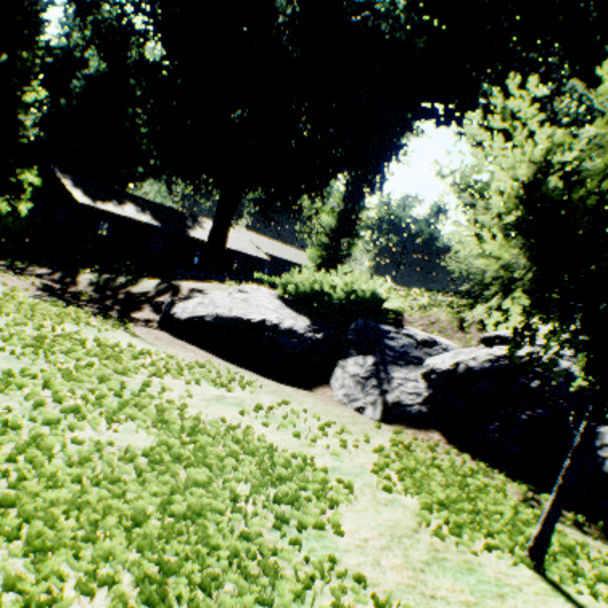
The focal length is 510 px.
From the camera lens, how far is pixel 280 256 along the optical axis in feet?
224

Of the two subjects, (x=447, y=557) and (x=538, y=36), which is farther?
(x=538, y=36)

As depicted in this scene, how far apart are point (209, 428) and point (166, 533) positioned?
227 cm

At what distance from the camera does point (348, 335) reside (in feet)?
31.7

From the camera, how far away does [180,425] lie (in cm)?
507

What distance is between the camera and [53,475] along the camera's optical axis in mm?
3349

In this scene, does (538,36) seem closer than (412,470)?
No

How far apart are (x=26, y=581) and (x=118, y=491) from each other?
3.41 feet

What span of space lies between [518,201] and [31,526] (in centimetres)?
400

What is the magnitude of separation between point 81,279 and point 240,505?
1083 centimetres

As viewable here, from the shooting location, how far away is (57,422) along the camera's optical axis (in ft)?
14.0

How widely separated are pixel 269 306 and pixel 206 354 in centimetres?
188

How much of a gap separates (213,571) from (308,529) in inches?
44.7

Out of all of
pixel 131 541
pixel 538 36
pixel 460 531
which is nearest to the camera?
pixel 131 541

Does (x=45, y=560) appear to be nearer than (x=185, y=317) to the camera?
Yes

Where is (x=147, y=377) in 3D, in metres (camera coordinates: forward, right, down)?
(6.60, -2.08, 0.98)

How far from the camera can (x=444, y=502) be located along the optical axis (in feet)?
16.7

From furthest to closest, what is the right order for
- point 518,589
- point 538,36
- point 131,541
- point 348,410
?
point 538,36 > point 348,410 > point 518,589 > point 131,541

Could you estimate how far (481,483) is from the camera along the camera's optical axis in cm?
630

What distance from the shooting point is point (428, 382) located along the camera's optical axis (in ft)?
28.5

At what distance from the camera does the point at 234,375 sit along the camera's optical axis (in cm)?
823

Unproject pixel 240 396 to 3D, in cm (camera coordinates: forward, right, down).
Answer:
(711, -91, 133)

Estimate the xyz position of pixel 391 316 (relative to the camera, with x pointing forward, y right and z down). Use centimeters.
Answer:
(999, 164, 28)
